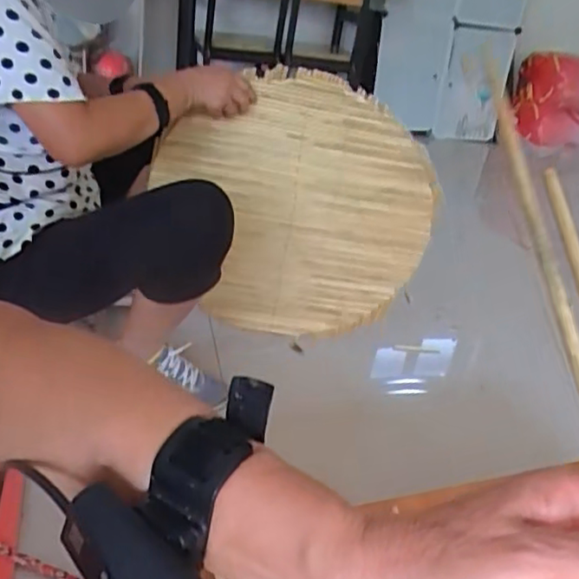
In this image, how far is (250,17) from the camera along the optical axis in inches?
61.78

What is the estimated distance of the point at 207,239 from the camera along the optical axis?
89.1 centimetres

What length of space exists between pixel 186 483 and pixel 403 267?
0.954m

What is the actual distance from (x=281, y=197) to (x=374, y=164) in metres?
0.172

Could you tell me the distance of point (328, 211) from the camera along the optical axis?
1.110m

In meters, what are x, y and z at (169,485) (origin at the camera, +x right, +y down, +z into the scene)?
(-0.054, 0.088, 0.276)

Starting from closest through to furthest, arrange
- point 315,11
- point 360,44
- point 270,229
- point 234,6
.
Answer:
point 270,229 → point 234,6 → point 315,11 → point 360,44

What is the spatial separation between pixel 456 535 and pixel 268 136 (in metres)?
0.838

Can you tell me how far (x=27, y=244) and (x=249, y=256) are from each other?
415mm

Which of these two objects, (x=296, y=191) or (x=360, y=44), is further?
(x=360, y=44)

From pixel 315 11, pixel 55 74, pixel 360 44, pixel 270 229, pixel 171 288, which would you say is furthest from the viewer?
pixel 360 44

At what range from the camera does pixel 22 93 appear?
749 millimetres

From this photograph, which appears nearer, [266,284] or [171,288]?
[171,288]

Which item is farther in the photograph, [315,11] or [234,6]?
[315,11]

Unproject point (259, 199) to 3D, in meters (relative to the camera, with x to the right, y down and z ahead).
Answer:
(-0.053, -0.159, 1.085)

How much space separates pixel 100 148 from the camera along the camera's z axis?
0.826 meters

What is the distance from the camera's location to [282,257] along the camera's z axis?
116.6cm

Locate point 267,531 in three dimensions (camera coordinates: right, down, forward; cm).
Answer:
(-0.9, 10.2, 25.8)

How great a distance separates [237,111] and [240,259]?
31.3 cm

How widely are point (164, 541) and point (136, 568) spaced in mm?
16

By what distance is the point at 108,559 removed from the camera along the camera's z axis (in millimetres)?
254

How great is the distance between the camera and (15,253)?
888 millimetres

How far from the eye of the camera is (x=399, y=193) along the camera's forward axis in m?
1.092
